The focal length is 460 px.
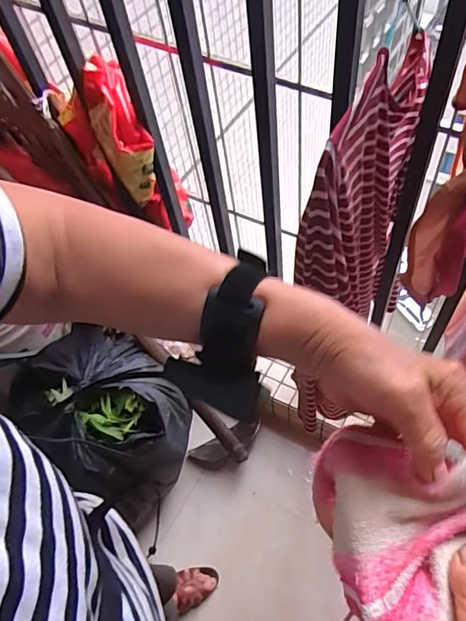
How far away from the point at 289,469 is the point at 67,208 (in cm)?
108.8

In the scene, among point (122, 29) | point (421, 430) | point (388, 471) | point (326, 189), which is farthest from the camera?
point (122, 29)

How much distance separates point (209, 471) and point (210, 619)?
14.65 inches

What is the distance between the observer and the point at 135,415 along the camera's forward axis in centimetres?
100.6

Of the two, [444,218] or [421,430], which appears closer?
[421,430]

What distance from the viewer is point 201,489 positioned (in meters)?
1.231

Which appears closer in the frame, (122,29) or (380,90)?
(380,90)

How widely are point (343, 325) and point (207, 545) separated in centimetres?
107.3

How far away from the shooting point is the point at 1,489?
22.0cm

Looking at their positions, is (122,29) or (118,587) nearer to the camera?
(118,587)

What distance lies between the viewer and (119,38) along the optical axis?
2.777ft

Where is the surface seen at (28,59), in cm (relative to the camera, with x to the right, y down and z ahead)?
(-35.8, -43.6, 98.9)

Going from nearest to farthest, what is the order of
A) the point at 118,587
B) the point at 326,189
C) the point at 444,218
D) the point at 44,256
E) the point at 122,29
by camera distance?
1. the point at 44,256
2. the point at 118,587
3. the point at 326,189
4. the point at 444,218
5. the point at 122,29

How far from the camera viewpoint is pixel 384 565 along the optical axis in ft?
0.724

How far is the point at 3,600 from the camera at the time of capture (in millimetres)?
201

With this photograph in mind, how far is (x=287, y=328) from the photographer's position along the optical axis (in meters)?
0.277

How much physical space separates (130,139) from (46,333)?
594mm

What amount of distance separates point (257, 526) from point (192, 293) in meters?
1.048

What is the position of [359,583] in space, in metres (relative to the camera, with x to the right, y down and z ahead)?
(0.067, 0.145, 0.219)

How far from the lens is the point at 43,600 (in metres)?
0.218

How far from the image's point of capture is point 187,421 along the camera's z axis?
1111 millimetres

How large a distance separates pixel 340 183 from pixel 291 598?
1.009 metres

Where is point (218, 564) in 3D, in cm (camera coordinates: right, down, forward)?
(-3.6, 65.5, 111.0)
